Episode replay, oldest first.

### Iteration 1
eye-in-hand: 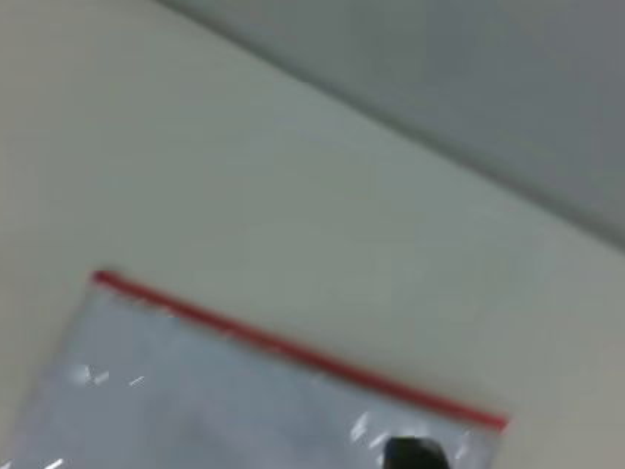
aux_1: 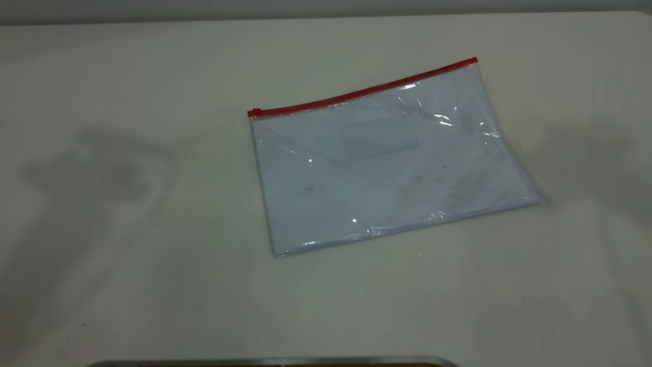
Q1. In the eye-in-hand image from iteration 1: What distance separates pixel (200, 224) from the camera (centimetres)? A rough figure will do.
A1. It's about 70 cm away.

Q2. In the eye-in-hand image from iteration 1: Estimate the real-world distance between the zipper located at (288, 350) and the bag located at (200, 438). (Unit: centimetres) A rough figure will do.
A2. Just about 9 cm.


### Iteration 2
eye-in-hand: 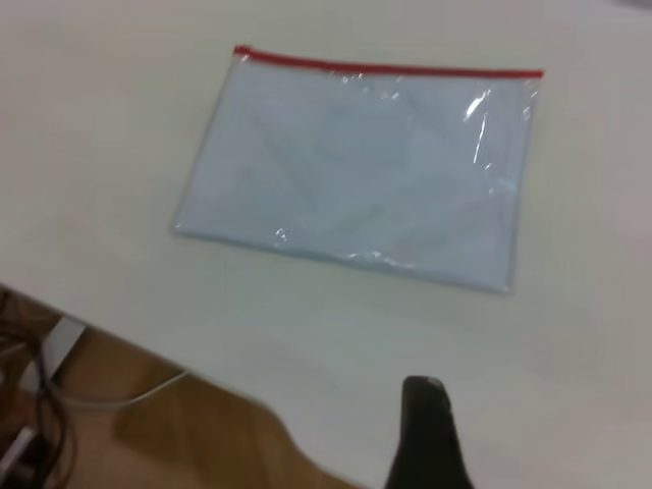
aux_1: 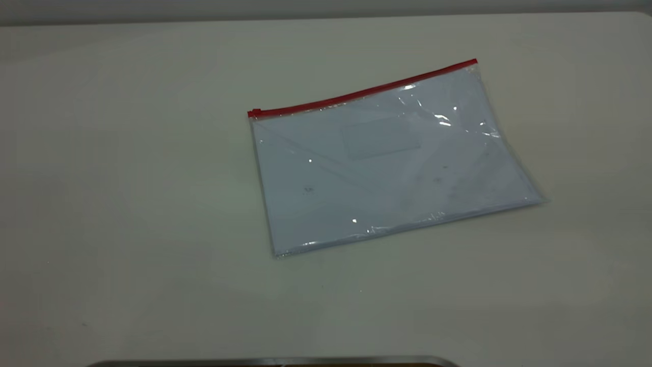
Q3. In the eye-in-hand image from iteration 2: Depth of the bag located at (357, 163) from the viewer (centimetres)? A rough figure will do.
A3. Maybe 60 cm.

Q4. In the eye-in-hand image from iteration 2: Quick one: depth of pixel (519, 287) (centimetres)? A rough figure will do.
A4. About 54 cm.

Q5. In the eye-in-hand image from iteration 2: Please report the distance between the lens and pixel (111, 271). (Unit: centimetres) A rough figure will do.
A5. About 57 cm from the camera.

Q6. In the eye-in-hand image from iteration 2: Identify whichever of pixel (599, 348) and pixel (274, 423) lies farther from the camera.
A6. I think pixel (274, 423).

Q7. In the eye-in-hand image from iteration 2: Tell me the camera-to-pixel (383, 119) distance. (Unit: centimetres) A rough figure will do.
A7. I'd say 63 cm.

